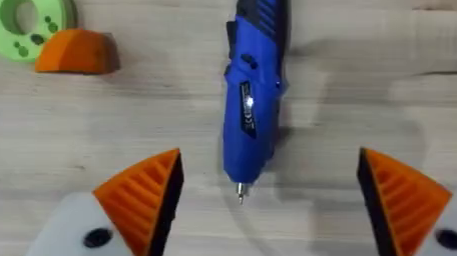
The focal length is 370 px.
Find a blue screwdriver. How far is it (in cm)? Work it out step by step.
Position in the image: (258, 29)
Opposite edges: (226, 83), (284, 86)
Apparent size = sqrt((284 - 226)^2 + (86 - 83)^2) = 58 px
True size: about 5.3 cm
Depth = focal length * true size / apparent size = 370 * 5.3 / 58 = 33.8 cm
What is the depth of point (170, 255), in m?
0.400
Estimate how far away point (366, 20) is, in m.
0.353
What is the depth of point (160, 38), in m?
0.364
